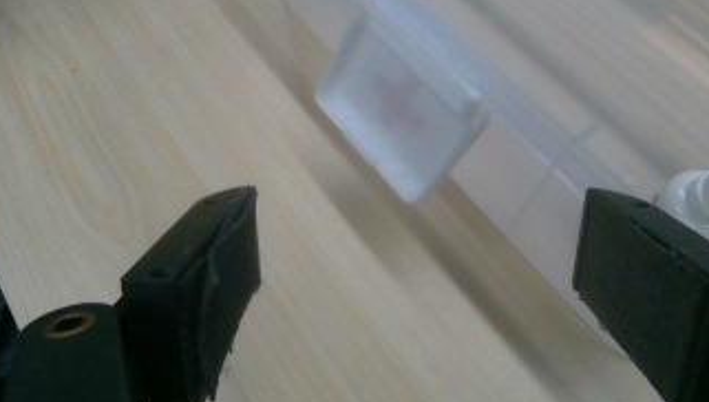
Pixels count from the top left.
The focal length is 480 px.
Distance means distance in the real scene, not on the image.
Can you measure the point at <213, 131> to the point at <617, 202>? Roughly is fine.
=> It's about 222 millimetres.
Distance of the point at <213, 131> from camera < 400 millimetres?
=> Yes
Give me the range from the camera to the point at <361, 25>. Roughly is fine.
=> It's about 179 millimetres away.
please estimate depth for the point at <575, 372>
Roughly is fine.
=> Roughly 214 millimetres.
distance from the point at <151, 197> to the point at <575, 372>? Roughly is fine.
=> roughly 225 millimetres
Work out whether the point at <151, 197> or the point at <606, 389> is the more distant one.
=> My answer is the point at <151, 197>.
